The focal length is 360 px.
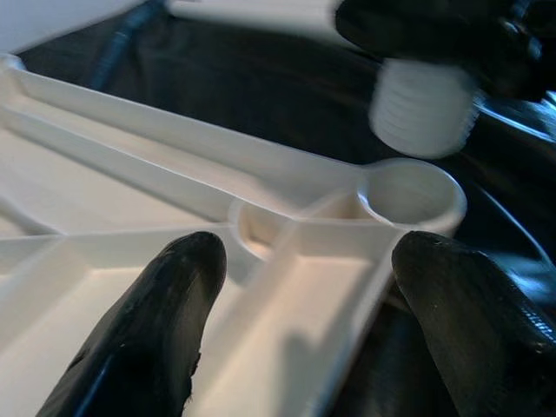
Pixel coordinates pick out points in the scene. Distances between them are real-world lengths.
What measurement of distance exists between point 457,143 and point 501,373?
153 millimetres

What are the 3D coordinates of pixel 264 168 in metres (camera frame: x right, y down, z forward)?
(-0.010, -0.024, 0.209)

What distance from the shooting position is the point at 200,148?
9.18 inches

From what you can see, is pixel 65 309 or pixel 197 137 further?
pixel 197 137

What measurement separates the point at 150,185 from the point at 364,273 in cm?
13.5

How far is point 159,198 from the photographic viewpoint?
0.207 m

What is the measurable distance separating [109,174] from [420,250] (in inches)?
8.08

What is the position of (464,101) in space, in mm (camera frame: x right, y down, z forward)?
(90, -53, 173)

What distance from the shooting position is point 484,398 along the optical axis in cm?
6.5

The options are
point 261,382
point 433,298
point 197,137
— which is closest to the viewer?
point 433,298

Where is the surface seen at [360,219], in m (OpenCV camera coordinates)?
(0.037, 0.005, 0.168)

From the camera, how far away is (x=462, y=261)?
7.5cm

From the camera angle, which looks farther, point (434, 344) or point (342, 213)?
point (342, 213)

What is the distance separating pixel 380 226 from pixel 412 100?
71 mm

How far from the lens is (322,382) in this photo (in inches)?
4.79

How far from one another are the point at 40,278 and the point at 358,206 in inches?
6.14

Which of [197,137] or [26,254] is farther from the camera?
[197,137]

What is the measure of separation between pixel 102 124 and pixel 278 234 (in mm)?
197

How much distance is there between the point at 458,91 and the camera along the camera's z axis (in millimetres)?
169

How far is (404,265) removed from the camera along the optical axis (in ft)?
0.322

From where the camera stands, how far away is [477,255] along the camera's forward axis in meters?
0.076

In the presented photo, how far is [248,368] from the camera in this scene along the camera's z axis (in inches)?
5.17

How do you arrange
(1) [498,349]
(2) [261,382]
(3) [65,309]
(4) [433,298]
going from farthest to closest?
1. (3) [65,309]
2. (2) [261,382]
3. (4) [433,298]
4. (1) [498,349]
